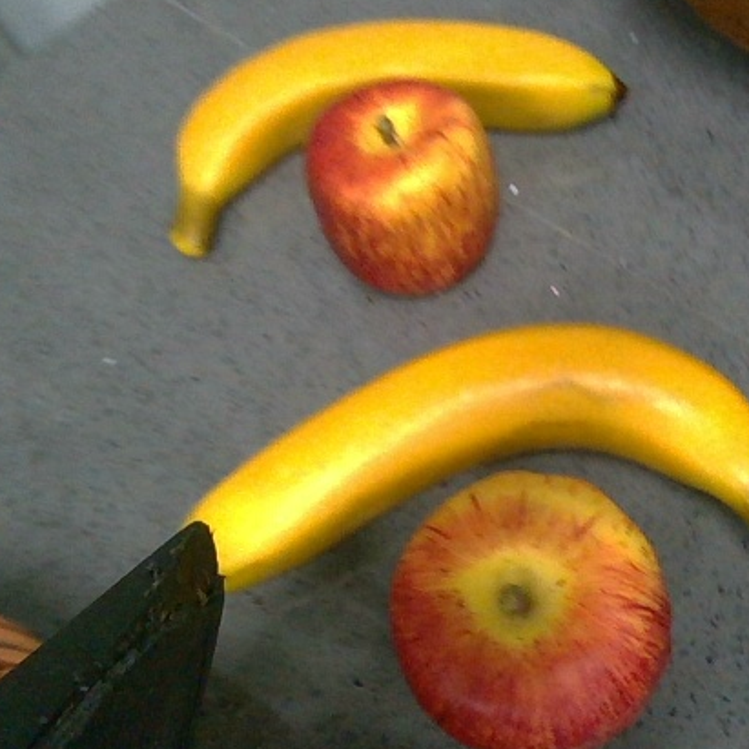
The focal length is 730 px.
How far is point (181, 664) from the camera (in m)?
0.091
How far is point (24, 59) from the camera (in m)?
0.396
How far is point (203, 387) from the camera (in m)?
0.279
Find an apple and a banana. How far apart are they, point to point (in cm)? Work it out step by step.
Apple: pixel (533, 607), depth ~ 16.9 cm
Banana: pixel (496, 394), depth ~ 21.9 cm
Offset in the image plane ~ 4.9 cm
Depth offset = 21.9 - 16.9 = 5.0 cm
Distance = sqrt(offset in the image plane**2 + depth offset**2) = sqrt(4.9**2 + 5.0**2) = 7.0 cm
